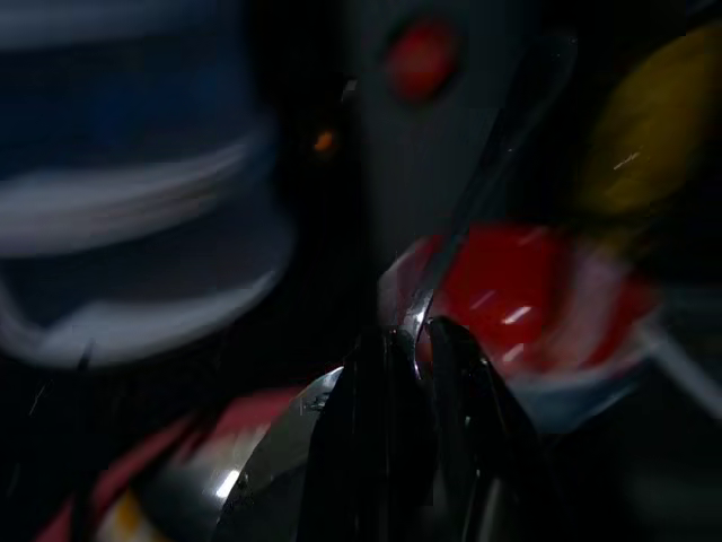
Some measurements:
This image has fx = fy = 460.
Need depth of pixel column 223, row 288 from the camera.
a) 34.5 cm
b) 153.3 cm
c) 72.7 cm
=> a)
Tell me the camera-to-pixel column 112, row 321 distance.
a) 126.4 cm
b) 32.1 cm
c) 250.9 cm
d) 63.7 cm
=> b)
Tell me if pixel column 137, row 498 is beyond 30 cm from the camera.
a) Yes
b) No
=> b)
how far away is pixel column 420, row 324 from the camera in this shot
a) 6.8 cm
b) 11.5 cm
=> b)
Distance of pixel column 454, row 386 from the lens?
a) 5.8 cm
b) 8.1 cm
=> b)
